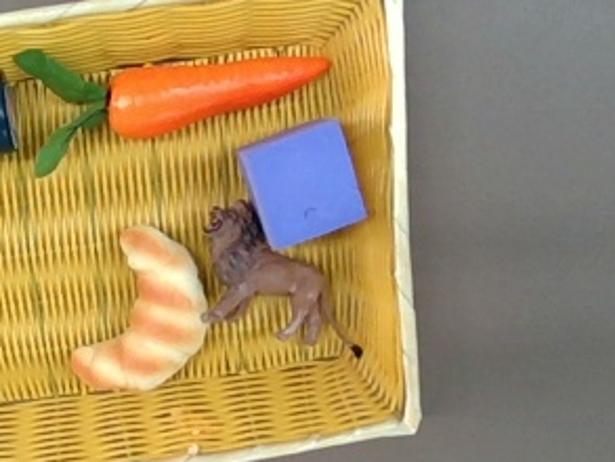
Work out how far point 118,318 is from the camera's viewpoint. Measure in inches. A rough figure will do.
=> 21 in
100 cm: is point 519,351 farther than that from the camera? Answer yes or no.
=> no
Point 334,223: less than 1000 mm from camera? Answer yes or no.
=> yes
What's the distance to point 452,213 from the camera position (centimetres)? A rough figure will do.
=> 57 cm
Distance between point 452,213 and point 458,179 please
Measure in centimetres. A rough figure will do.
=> 2 cm
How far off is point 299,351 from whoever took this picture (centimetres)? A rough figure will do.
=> 57 cm
